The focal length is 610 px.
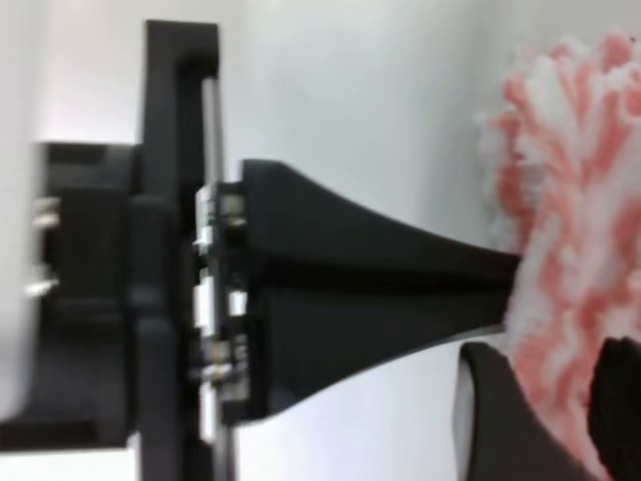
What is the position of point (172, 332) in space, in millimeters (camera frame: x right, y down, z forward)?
(-22, 12, 100)

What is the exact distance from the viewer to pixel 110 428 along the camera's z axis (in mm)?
102

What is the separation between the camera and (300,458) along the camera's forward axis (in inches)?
8.00

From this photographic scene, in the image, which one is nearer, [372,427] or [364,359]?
[364,359]

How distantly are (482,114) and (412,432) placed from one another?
0.301 ft

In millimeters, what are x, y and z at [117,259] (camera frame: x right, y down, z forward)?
(-30, 0, 96)

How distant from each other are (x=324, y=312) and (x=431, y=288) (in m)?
0.024

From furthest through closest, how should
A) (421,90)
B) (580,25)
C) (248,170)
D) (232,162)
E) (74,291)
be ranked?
(232,162) → (421,90) → (580,25) → (248,170) → (74,291)

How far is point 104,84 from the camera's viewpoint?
231mm

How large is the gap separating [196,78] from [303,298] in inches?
2.17

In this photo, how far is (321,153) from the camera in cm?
18.4

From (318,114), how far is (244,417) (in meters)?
0.103

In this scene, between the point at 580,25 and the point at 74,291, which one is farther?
the point at 580,25

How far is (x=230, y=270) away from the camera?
0.117 metres

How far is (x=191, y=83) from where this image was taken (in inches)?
5.17

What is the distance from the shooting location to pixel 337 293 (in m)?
0.117

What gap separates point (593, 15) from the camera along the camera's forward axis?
0.140 metres

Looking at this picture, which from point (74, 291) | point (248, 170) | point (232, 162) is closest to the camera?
point (74, 291)

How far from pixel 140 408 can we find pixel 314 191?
2.01 inches

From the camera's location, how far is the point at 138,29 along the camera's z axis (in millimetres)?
218

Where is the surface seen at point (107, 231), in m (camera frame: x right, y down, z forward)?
(-0.032, -0.004, 0.097)

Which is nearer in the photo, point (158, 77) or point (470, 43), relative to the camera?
point (158, 77)
